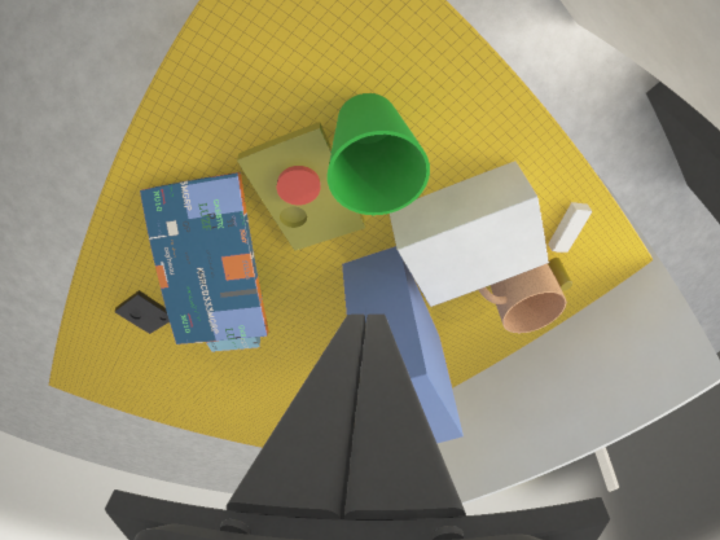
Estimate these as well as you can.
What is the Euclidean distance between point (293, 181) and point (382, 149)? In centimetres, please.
9
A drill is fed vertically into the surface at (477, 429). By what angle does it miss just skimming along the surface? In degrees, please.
0
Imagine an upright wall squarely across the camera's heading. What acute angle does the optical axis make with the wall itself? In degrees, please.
48
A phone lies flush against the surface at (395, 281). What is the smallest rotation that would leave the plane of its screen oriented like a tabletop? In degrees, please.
90
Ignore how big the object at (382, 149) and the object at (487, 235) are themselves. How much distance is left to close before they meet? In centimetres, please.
8
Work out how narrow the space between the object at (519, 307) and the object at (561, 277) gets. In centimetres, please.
1
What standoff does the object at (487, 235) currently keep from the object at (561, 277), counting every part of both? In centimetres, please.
9
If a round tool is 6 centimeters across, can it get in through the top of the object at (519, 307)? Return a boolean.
True
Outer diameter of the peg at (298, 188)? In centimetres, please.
4
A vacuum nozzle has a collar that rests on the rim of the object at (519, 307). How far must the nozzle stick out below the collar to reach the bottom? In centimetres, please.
8
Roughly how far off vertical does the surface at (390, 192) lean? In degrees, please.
8
